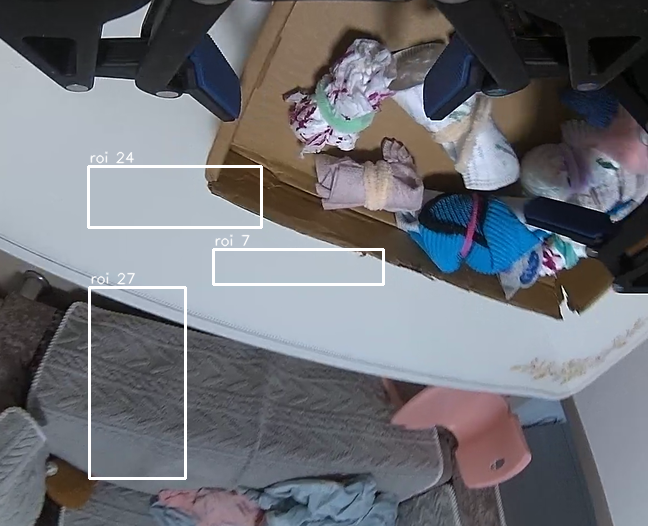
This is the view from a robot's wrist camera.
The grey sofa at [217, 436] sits 81.3 cm from the camera.
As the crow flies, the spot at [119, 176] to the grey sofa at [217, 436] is 73.1 cm.
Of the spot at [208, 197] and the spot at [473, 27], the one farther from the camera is the spot at [208, 197].
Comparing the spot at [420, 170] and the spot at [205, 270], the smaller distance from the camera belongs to the spot at [420, 170].
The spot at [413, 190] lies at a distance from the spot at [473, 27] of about 16.8 cm.
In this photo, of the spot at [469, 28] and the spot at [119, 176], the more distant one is the spot at [119, 176].
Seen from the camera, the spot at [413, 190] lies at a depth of 22.6 cm.
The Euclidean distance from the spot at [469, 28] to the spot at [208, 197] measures 21.2 cm.
